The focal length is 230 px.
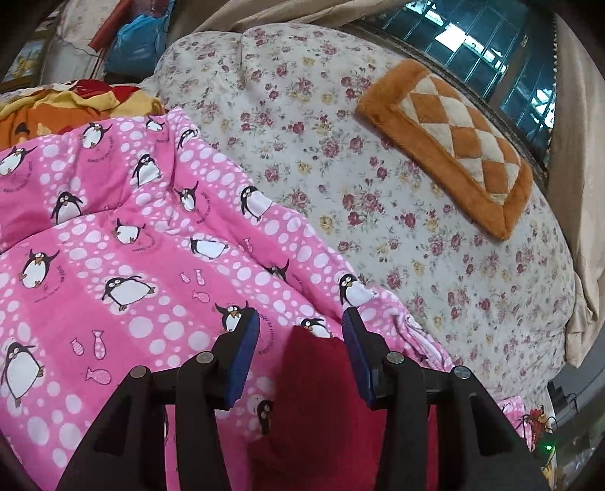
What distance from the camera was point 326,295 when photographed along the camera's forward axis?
1.024ft

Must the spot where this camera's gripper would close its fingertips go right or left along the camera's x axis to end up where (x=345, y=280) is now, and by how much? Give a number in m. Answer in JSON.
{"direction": "right", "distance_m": 0.058}

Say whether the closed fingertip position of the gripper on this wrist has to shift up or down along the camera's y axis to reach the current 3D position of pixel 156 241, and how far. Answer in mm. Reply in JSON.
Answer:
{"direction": "up", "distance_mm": 49}

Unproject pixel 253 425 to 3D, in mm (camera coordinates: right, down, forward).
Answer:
(-39, 136, 144)

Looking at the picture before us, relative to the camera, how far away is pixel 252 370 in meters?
0.189

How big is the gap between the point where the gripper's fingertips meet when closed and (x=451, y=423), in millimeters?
98

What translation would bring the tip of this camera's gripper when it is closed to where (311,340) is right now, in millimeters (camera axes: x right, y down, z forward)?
(10, 57, 104)

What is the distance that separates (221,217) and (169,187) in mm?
98

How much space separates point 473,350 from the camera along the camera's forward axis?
34.0cm

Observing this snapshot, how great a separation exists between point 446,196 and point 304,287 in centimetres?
29.8

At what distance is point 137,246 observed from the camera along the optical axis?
22.2cm

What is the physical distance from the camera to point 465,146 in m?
0.323

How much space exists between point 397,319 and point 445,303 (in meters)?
0.119

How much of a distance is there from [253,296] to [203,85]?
1.473 ft

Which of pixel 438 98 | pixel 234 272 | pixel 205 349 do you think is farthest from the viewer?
pixel 438 98

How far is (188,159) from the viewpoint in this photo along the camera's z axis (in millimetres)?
323

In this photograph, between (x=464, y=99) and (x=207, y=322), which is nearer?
(x=207, y=322)

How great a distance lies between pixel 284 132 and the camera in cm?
37.8

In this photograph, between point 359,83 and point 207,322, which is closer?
point 207,322

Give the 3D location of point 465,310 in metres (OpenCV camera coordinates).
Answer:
(0.312, 0.110, 0.356)

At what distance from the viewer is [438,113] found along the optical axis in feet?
1.063

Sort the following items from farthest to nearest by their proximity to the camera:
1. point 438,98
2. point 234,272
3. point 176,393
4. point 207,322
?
point 438,98
point 234,272
point 207,322
point 176,393

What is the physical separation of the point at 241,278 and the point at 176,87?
46.6 cm

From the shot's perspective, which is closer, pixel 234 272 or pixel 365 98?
pixel 234 272

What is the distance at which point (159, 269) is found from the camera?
8.51 inches

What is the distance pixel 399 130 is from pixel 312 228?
0.235 metres

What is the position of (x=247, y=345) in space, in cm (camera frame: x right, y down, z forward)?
(-2.4, 4.1, 9.5)
